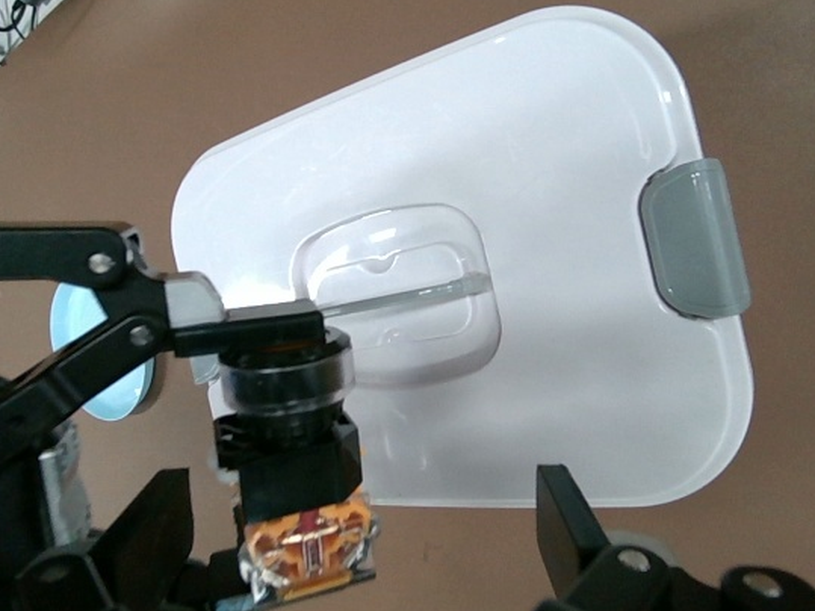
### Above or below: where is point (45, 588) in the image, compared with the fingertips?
below

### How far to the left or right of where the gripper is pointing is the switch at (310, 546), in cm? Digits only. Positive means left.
1.2

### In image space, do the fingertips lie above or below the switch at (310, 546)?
above

